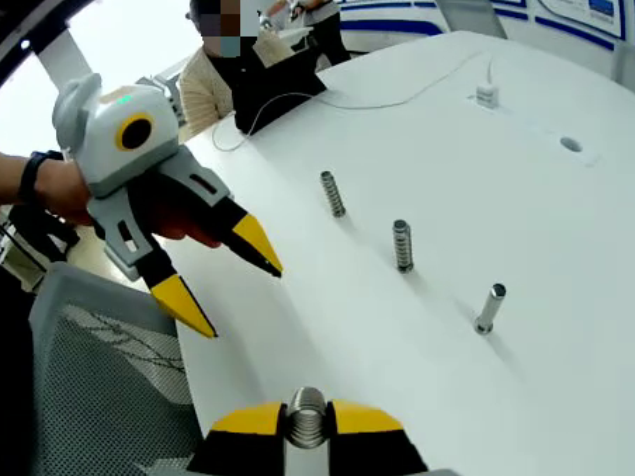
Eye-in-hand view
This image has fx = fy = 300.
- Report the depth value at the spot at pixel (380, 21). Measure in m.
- The spot at pixel (380, 21) sits about 2.544 m away.
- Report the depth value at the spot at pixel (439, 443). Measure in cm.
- I'd estimate 16.1 cm.
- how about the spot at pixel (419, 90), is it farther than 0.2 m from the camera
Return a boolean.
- True
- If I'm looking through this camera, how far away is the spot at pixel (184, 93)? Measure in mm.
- It's roughly 821 mm from the lens.
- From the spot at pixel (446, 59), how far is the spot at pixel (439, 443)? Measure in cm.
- Roughly 81.7 cm in a straight line.
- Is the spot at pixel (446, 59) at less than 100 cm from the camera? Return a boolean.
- True
